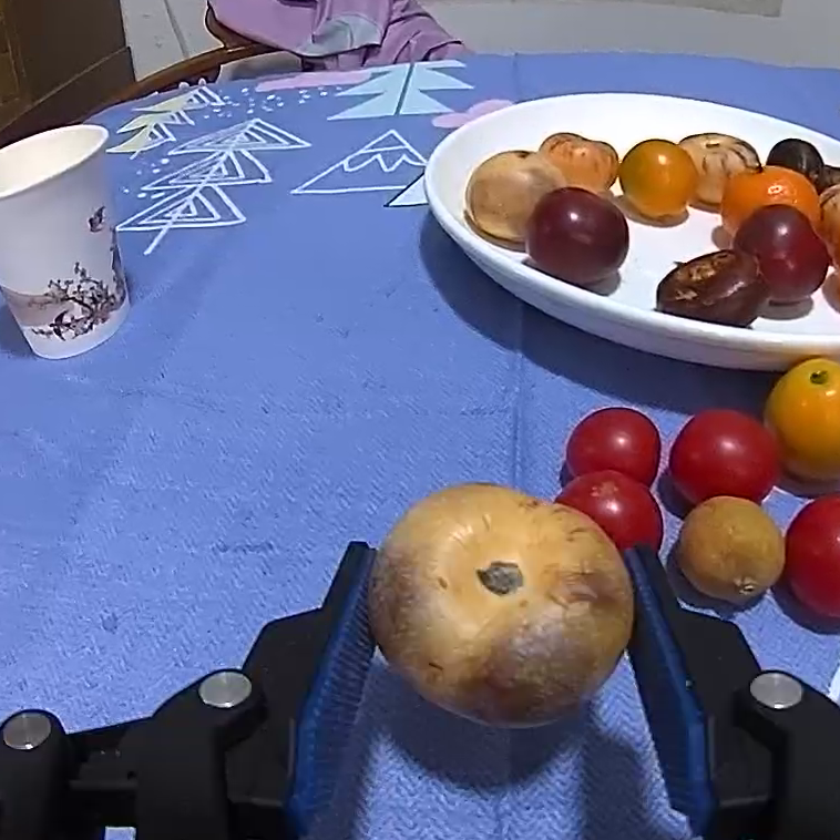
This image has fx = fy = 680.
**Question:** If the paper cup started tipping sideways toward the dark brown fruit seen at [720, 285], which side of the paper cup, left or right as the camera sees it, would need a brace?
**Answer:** Right.

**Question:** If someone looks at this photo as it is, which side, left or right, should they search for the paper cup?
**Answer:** Left.

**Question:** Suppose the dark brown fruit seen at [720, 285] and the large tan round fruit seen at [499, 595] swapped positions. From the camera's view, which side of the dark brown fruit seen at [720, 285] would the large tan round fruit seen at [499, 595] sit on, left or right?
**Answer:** Right.

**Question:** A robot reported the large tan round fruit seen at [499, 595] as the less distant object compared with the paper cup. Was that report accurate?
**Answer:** Yes.

